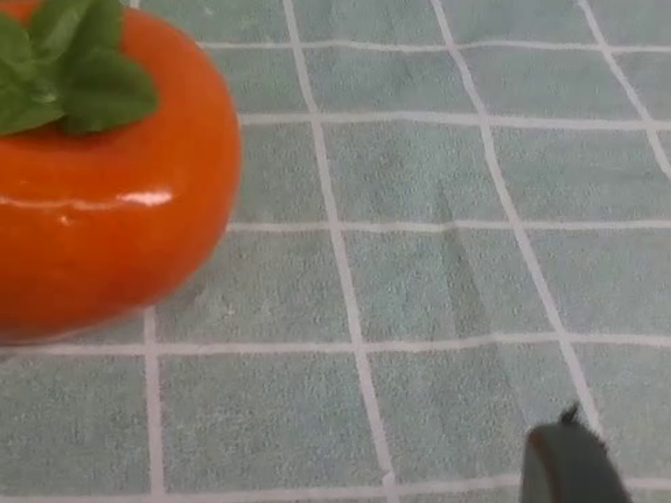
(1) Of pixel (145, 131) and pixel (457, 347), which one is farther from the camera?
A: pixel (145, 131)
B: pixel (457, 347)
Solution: B
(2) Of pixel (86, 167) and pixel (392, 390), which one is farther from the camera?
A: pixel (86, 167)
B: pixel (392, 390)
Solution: B
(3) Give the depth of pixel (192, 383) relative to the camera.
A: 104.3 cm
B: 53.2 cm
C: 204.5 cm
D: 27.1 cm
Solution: D
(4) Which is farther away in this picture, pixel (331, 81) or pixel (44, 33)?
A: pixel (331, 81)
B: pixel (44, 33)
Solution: A
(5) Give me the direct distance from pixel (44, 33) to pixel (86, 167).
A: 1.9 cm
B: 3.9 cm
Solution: B
